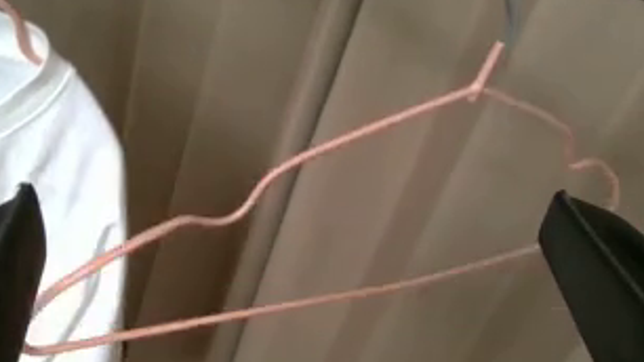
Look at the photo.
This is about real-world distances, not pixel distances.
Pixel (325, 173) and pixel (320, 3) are 21.3 centimeters apart.
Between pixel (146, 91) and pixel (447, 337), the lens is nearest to pixel (447, 337).
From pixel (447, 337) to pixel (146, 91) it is 61.8 centimeters.
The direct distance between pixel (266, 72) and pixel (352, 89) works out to 18.4 centimeters.
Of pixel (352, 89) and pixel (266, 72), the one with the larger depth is pixel (266, 72).
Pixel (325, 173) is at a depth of 88.4 centimeters.
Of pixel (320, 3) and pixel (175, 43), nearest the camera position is pixel (320, 3).
